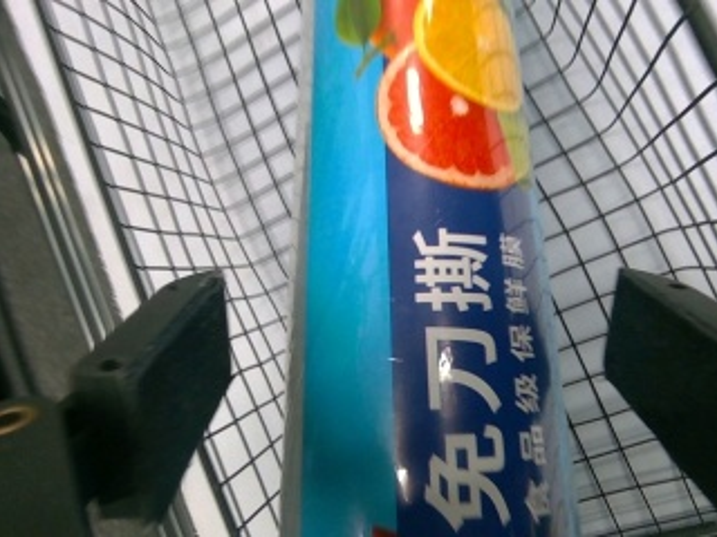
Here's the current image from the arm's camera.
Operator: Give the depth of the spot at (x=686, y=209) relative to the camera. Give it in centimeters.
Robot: It's roughly 15.8 centimeters from the lens.
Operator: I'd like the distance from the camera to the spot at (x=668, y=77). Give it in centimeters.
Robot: The depth is 15.9 centimeters.
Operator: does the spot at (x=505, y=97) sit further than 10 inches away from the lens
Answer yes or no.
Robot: No.
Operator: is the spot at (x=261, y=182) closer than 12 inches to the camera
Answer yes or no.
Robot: Yes.
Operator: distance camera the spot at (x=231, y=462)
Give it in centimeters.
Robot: 21.3 centimeters or so.
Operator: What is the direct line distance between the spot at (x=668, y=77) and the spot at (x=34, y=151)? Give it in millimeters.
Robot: Roughly 1271 millimeters.
